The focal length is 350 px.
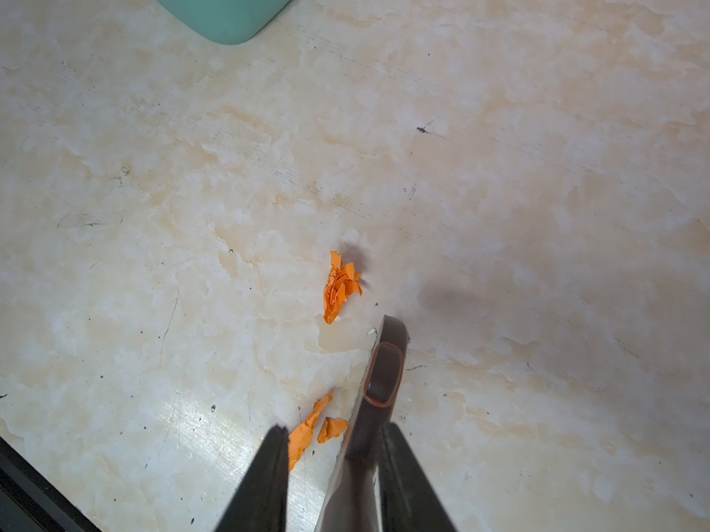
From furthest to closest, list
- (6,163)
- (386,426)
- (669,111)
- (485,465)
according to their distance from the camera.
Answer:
(6,163) > (669,111) > (485,465) > (386,426)

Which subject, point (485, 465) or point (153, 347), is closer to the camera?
point (485, 465)

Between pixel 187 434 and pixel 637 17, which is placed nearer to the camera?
pixel 187 434

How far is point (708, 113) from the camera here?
1.034 feet

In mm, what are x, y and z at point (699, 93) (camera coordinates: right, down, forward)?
(303, -143, 319)

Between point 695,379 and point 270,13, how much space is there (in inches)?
18.36

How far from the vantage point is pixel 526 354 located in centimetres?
28.5

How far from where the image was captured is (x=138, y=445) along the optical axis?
0.28m

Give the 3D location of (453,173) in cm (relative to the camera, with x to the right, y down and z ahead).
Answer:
(8.8, -7.9, 31.5)

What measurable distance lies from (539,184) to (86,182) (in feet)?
1.42

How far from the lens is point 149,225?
32.0 cm

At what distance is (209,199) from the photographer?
322mm

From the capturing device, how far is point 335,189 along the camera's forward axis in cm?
31.8

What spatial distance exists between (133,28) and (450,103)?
0.36m

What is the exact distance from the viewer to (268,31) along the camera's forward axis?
0.35 m

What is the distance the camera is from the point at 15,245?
1.058 feet

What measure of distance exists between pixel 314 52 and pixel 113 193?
24.3 centimetres
